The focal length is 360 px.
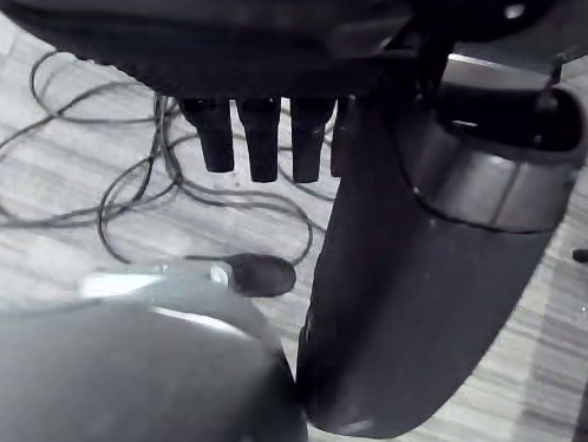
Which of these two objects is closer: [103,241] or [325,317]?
[325,317]

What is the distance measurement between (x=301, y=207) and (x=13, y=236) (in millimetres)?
455

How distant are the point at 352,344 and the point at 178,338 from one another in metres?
0.049

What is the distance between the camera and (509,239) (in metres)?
0.053

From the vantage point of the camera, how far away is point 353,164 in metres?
0.065

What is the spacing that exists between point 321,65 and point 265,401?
6.6 cm

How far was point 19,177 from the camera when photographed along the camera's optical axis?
0.591 metres

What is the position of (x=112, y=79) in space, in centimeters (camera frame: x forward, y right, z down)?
(62.0, -30.4, -23.9)

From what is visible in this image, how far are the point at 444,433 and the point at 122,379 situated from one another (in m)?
0.769

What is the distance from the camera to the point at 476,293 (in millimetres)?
59

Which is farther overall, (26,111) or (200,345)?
(26,111)

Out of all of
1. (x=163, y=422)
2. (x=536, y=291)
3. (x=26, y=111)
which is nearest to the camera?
(x=163, y=422)

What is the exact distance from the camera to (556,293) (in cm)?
73.0

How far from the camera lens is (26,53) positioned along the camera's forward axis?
605mm

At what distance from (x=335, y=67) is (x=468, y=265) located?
0.041 metres

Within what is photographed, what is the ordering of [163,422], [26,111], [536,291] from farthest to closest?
[536,291] → [26,111] → [163,422]

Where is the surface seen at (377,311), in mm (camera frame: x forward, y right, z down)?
(64, 15, 16)

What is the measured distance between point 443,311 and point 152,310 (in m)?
0.088

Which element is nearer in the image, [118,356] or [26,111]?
[118,356]

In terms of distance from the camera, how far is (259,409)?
0.071 meters

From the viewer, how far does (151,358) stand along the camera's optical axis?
75mm

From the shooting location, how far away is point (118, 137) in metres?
0.616

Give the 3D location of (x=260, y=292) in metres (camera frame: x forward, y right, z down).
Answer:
(0.629, -0.057, 0.123)
